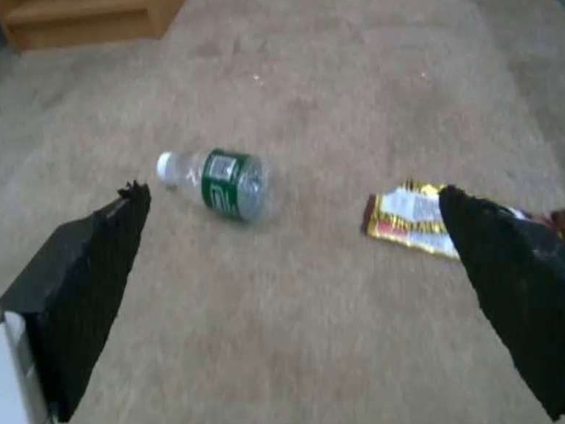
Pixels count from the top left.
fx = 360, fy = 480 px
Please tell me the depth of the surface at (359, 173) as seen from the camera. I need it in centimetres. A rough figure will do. Looks like 45 centimetres.
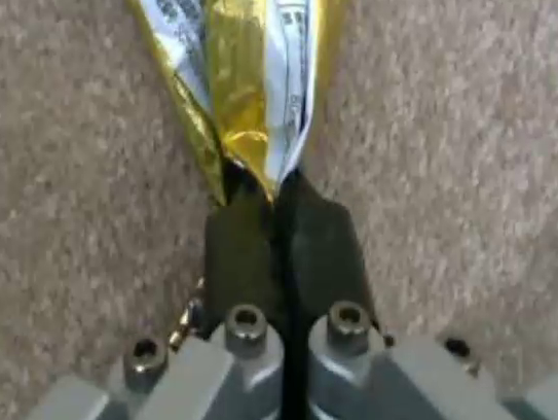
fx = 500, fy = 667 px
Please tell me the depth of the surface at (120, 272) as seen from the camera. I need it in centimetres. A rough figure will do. Looks like 11 centimetres.
